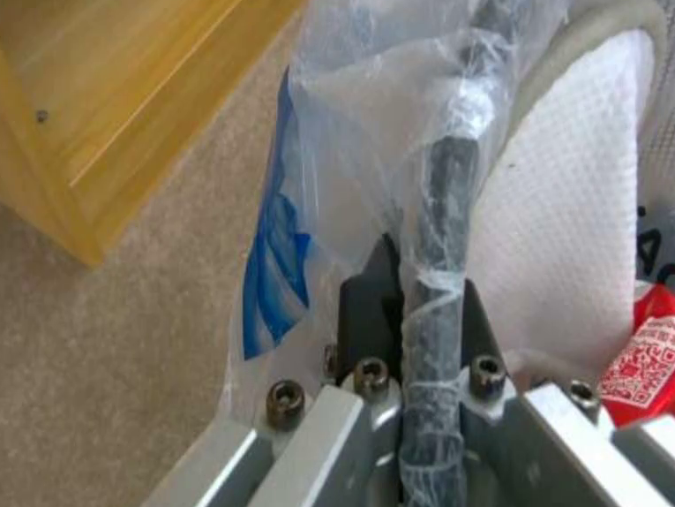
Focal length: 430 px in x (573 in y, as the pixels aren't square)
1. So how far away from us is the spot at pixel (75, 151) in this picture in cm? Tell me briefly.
Looks like 39.1 cm.
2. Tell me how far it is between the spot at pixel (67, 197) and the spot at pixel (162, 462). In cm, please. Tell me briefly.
Approximately 18.9 cm.
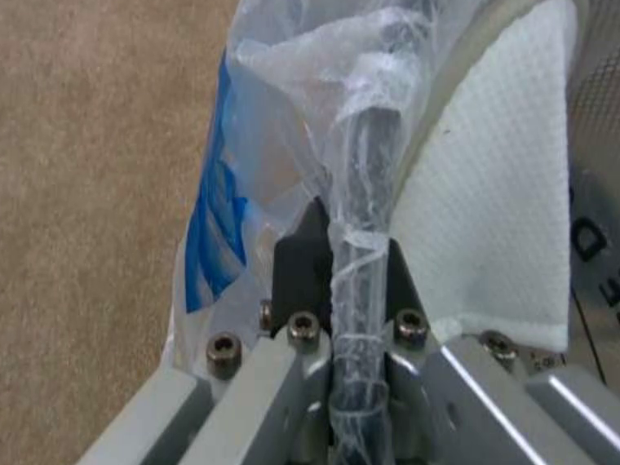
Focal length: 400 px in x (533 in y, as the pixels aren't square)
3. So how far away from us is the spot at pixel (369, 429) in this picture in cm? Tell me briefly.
Looks like 9.4 cm.
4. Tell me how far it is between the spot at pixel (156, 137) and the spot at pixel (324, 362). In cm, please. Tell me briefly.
Approximately 42.6 cm.
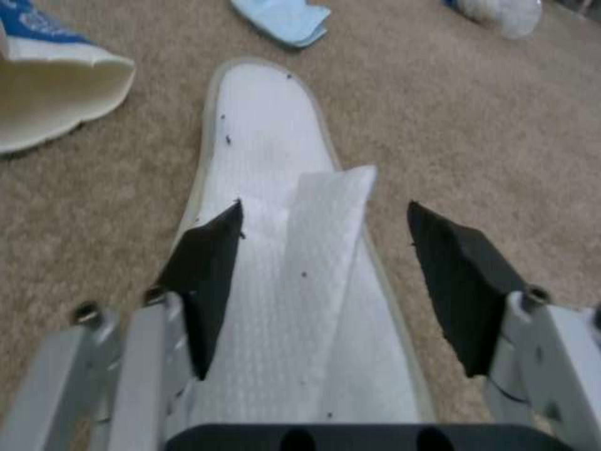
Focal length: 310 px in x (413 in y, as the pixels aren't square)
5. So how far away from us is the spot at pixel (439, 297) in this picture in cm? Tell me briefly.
Looks like 10.6 cm.
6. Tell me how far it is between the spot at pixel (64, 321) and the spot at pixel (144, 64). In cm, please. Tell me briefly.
Approximately 18.0 cm.
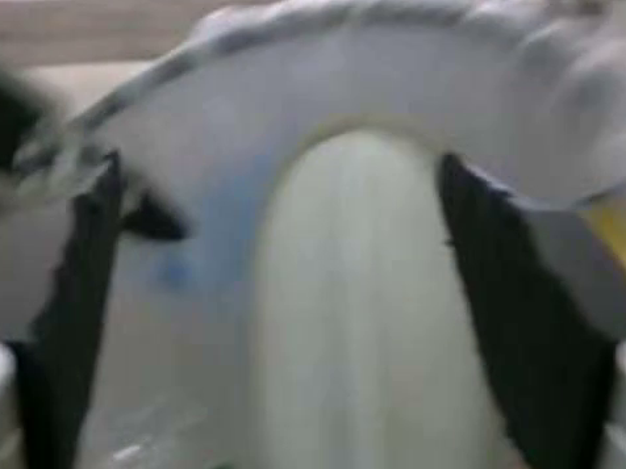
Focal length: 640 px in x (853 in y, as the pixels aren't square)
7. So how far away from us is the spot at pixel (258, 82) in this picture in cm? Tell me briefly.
Looks like 24.9 cm.
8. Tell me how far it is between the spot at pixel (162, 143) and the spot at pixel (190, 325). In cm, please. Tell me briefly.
Approximately 5.7 cm.
